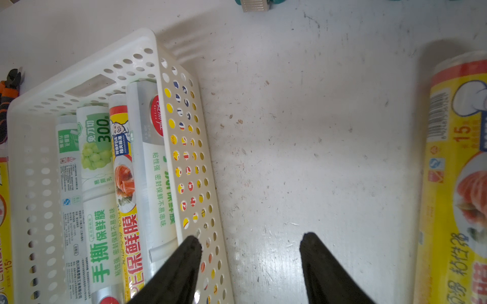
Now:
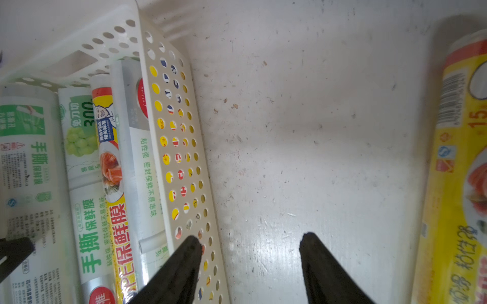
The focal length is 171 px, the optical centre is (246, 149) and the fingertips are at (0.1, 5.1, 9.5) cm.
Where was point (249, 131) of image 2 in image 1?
[254, 144]
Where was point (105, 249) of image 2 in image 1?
[114, 259]
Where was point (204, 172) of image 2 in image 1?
[211, 183]
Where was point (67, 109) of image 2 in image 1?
[83, 126]
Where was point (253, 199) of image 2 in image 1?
[257, 209]
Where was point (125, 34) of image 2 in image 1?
[142, 60]
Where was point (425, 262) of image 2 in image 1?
[423, 269]
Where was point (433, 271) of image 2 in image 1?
[431, 277]
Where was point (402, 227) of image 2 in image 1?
[400, 236]
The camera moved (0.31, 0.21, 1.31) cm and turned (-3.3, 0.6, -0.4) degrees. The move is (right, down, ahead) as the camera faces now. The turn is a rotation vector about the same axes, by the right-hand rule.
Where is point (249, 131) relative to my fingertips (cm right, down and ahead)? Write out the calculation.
Same point in image 1: (254, 144)
Lens distortion: small
Without the rotation = (254, 144) rotated by (3.3, -0.6, 0.4) degrees = (252, 134)
Disparity in x = 252 - 249 = 3 px, too small to triangulate
Depth by eye ≈ 19.5 cm
Right of the camera = (x - centre x) · depth / focal length = (249 - 246) · 19.5 / 171 = 0.3 cm
Down from the camera = (y - centre y) · depth / focal length = (131 - 149) · 19.5 / 171 = -2.1 cm
From the fingertips = (right, down, depth) - fingertips = (0.3, -2.1, 19.5) - (0.1, 5.1, 9.5) = (0.2, -7.2, 10.0) cm
Between the fingers? no
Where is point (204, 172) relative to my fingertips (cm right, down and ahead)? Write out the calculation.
Same point in image 1: (211, 183)
Lens distortion: small
Without the rotation = (211, 183) rotated by (3.3, -0.6, 0.4) degrees = (209, 173)
Disparity in x = 209 - 204 = 5 px, too small to triangulate
Depth by eye ≈ 19.6 cm
Right of the camera ≈ -4.8 cm
Down from the camera ≈ 2.4 cm
From the fingertips = (right, down, depth) - fingertips = (-4.8, 2.4, 19.6) - (0.1, 5.1, 9.5) = (-4.9, -2.7, 10.1) cm
Between the fingers? no
